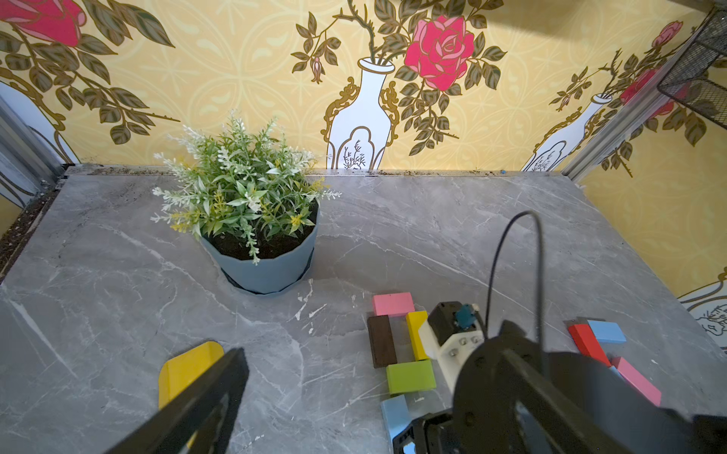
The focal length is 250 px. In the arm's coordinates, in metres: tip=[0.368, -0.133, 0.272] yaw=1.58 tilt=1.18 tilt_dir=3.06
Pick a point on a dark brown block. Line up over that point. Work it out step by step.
Dark brown block: pixel (379, 328)
Spot straight below the gripper: (318, 420)
Error right in the image: about 0.073 m
Error up in the image: about 0.096 m
Image right, in the arm's axes = (cos(yaw), sin(yaw)) = (cos(1.58), sin(1.58)) = (-0.009, 1.000)
Image up, in the arm's axes = (-sin(yaw), cos(yaw)) = (-1.000, -0.009)
Move = error right * image right + error up * image up = 0.073 * (-0.009, 1.000) + 0.096 * (-1.000, -0.009) = (-0.097, 0.072) m
Goal = tip + move = (0.368, -0.133) + (-0.097, 0.072) = (0.271, -0.061) m
Length of the move = sqrt((-0.097)^2 + 0.072^2) = 0.121 m
Lined up already (within 0.02 m)? 0.121 >= 0.02, so no
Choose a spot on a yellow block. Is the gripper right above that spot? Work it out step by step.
Yellow block: pixel (415, 317)
Spot straight below the gripper: (318, 420)
Error right in the image: about 0.126 m
Error up in the image: about 0.114 m
Image right, in the arm's axes = (cos(yaw), sin(yaw)) = (cos(1.58), sin(1.58)) = (-0.009, 1.000)
Image up, in the arm's axes = (-sin(yaw), cos(yaw)) = (-1.000, -0.009)
Move = error right * image right + error up * image up = 0.126 * (-0.009, 1.000) + 0.114 * (-1.000, -0.009) = (-0.115, 0.125) m
Goal = tip + move = (0.368, -0.133) + (-0.115, 0.125) = (0.253, -0.008) m
Length of the move = sqrt((-0.115)^2 + 0.125^2) = 0.170 m
Lined up (within 0.02 m)? 0.170 >= 0.02, so no
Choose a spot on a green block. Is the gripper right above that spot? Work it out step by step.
Green block: pixel (410, 377)
Spot straight below the gripper: (318, 420)
Error right in the image: about 0.109 m
Error up in the image: about 0.042 m
Image right, in the arm's axes = (cos(yaw), sin(yaw)) = (cos(1.58), sin(1.58)) = (-0.009, 1.000)
Image up, in the arm's axes = (-sin(yaw), cos(yaw)) = (-1.000, -0.009)
Move = error right * image right + error up * image up = 0.109 * (-0.009, 1.000) + 0.042 * (-1.000, -0.009) = (-0.043, 0.109) m
Goal = tip + move = (0.368, -0.133) + (-0.043, 0.109) = (0.325, -0.024) m
Length of the move = sqrt((-0.043)^2 + 0.109^2) = 0.117 m
Lined up (within 0.02 m)? 0.117 >= 0.02, so no
